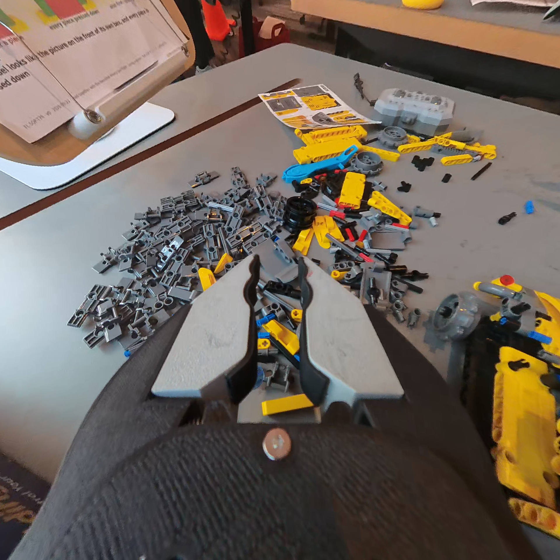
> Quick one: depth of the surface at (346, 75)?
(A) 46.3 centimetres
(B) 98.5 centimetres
(A) 46.3 centimetres
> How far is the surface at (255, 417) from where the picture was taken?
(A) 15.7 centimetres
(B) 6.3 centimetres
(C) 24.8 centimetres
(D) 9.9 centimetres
(A) 15.7 centimetres
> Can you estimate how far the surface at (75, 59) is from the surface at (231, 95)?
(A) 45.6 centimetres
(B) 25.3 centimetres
(B) 25.3 centimetres
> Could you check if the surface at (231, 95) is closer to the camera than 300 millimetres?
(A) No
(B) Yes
(A) No
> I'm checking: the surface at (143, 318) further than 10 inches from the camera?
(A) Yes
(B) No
(B) No
